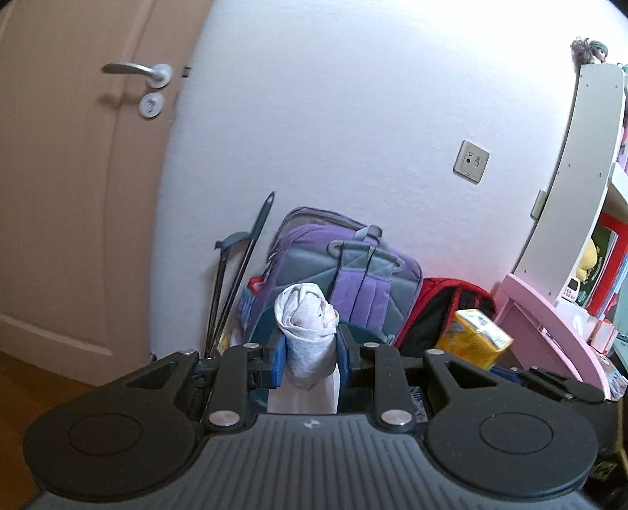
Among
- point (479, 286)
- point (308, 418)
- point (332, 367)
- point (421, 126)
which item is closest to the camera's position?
point (308, 418)

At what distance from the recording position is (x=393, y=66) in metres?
0.53

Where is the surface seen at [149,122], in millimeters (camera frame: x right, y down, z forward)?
(-330, -283, 491)

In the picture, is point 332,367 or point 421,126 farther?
point 421,126

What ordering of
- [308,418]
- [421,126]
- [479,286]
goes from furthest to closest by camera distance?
[479,286] > [421,126] > [308,418]

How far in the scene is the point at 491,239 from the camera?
0.69 metres

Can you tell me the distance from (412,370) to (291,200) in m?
0.61

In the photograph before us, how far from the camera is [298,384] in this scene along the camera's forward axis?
134 mm

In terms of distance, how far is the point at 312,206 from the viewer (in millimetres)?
673

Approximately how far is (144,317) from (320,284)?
51.3 centimetres

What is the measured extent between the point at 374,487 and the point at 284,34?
717mm

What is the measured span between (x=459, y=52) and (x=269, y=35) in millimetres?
445

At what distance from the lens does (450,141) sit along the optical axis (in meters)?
0.60

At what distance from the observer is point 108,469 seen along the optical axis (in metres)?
0.04

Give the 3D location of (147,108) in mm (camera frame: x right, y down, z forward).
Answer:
(-330, -309, 470)

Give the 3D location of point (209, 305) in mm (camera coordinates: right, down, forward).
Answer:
(-284, 127, 790)

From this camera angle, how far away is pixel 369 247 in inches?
20.47

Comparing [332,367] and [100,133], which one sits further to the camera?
[100,133]

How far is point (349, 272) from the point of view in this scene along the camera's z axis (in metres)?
0.53

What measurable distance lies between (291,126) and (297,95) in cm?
7.3

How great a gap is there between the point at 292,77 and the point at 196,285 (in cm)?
58.2

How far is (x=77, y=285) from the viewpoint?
60.9cm
